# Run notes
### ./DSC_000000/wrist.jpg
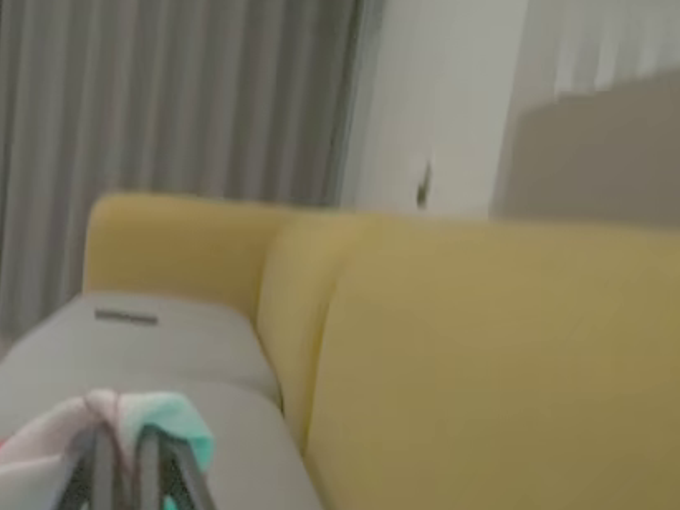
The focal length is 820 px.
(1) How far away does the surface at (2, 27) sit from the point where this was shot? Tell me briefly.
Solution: Depth: 11.4 ft.
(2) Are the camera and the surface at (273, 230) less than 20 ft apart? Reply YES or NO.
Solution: YES
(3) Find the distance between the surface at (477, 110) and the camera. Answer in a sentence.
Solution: It's 6.4 ft away.
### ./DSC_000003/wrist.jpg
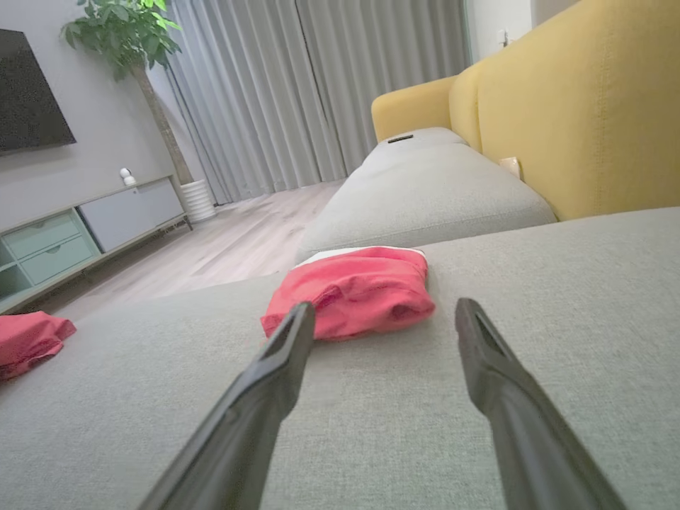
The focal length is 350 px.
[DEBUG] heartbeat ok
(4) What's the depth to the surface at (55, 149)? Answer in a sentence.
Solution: The camera is 8.7 ft from the surface at (55, 149).
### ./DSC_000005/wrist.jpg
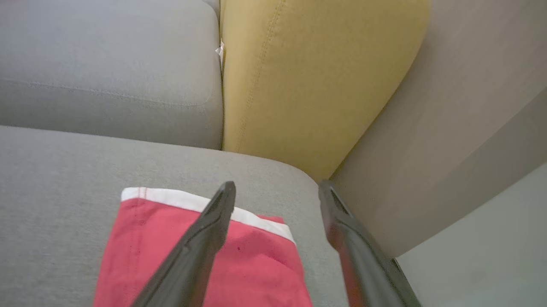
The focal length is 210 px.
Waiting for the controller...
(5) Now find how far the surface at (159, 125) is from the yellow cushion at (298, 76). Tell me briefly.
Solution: ~1.0 ft
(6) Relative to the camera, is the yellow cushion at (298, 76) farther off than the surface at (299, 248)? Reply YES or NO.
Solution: YES
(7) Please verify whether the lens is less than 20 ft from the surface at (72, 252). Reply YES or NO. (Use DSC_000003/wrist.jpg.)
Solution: YES
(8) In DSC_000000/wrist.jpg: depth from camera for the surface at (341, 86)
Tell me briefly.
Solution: Around 12.3 ft.
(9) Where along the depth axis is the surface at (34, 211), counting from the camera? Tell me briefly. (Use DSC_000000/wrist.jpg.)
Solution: Estimated at 11.6 ft.
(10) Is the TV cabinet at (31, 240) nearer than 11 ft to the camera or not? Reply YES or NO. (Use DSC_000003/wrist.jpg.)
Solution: YES
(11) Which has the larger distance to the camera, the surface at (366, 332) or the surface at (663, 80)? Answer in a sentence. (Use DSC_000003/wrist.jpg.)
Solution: I think the surface at (663, 80).
